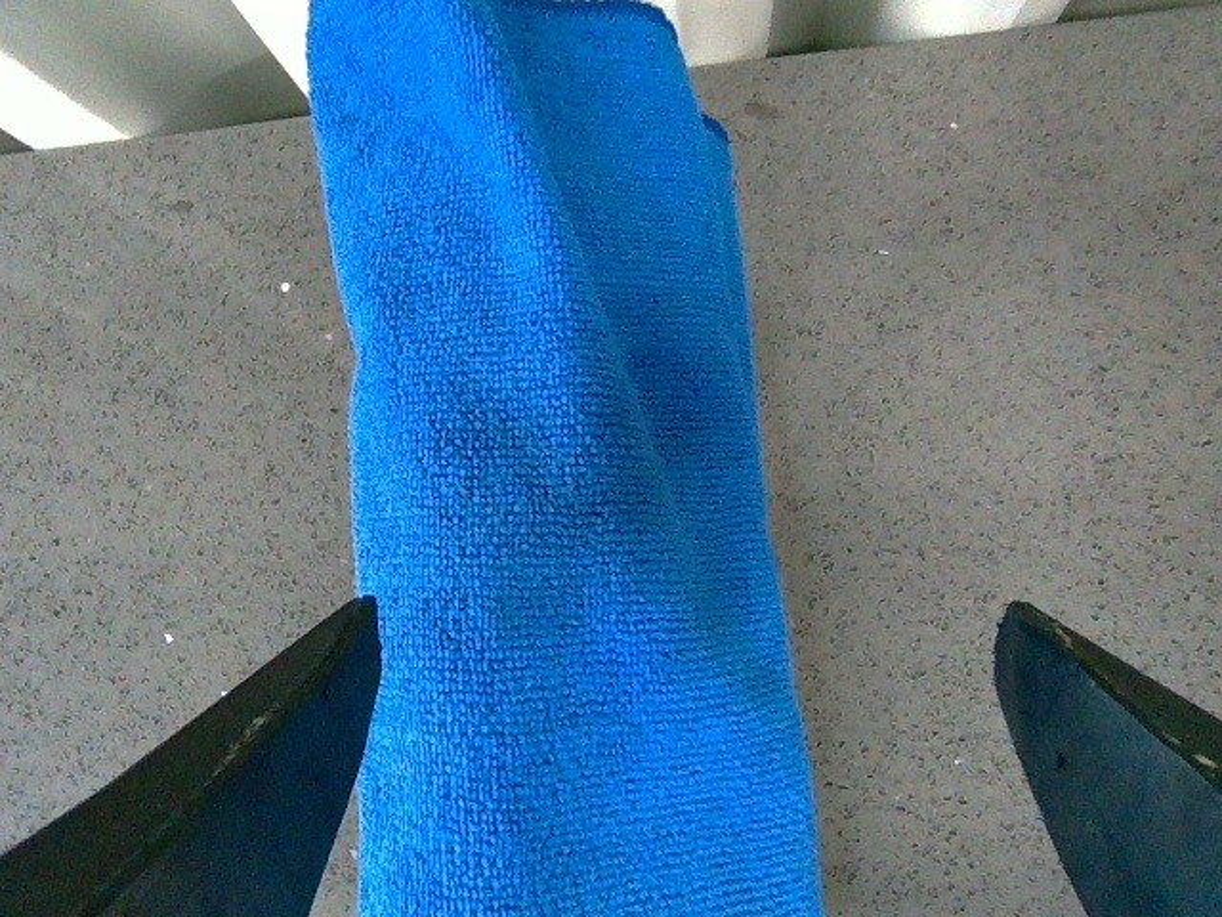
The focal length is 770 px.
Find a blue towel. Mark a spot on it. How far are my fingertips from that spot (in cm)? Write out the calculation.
Where the fingertips would meet: pixel (677, 630), depth ≈ 10.2 cm
Blue towel: pixel (587, 749), depth ≈ 15.4 cm
Ahead = object depth − fingertip depth = 15.4 − 10.2 = 5.2 cm
Right of the fingertips ≈ -1.4 cm
Down from the fingertips ≈ 3.5 cm
Straight-line distance = √(ahead² + right² + down²) = √(5.2² + (-1.4)² + 3.5²) = 6.4 cm
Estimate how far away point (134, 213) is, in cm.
38.0
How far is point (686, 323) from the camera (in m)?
0.186
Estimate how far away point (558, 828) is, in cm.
14.8
